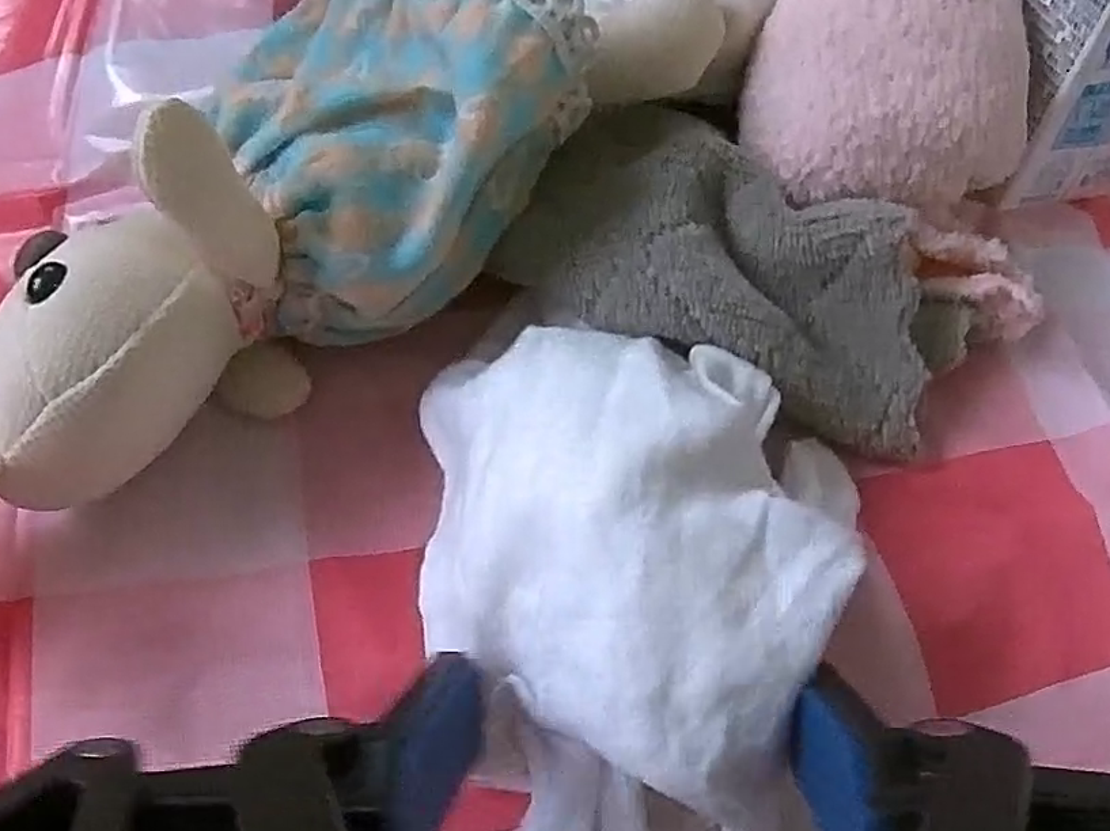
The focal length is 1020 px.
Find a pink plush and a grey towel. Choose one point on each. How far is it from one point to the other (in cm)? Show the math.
Pink plush: pixel (887, 68), depth ≈ 20.3 cm
Grey towel: pixel (654, 228), depth ≈ 19.3 cm
Offset across the image ≈ 6.4 cm
Depth offset = 20.3 − 19.3 = 1.0 cm
Distance = √(offset across the image² + depth offset²) = √(6.4² + 1.0²) = 6.5 cm
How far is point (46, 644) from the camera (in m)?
0.163
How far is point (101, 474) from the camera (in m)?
0.161
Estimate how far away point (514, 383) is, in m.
0.173
